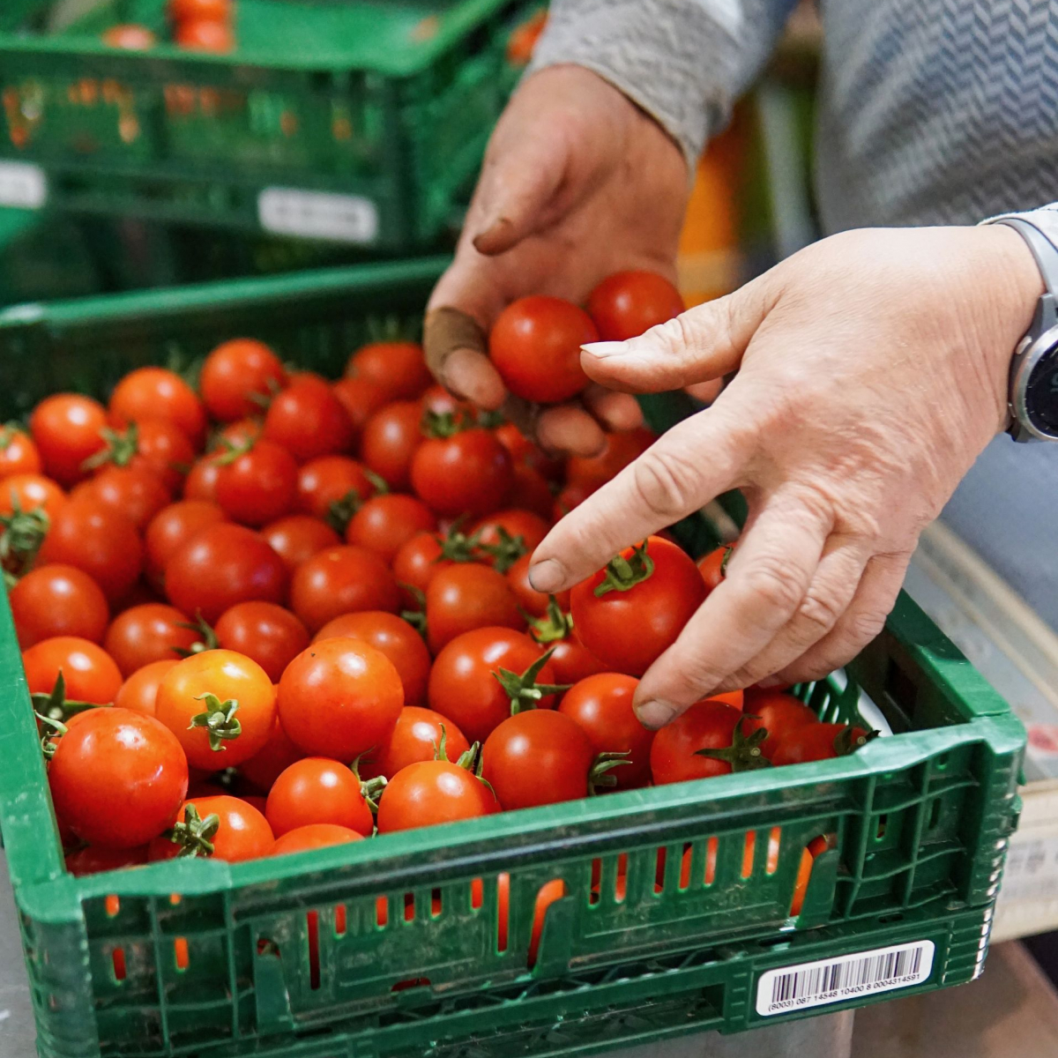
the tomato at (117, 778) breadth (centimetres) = 4.1
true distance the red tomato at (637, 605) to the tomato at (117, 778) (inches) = 6.4
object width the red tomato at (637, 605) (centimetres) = 4.2
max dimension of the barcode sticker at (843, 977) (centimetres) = 5.3
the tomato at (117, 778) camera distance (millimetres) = 572
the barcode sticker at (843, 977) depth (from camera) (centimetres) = 58.2
